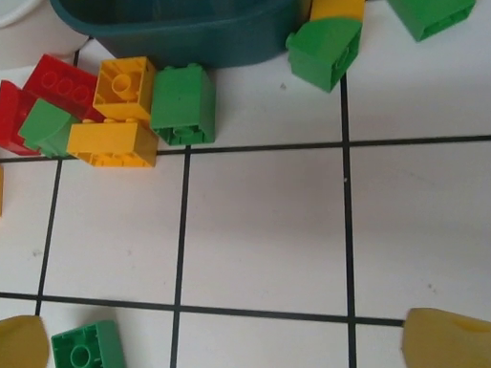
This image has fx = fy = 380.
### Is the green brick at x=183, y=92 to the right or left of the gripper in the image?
left

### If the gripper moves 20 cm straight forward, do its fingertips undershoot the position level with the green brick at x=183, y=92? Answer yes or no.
no

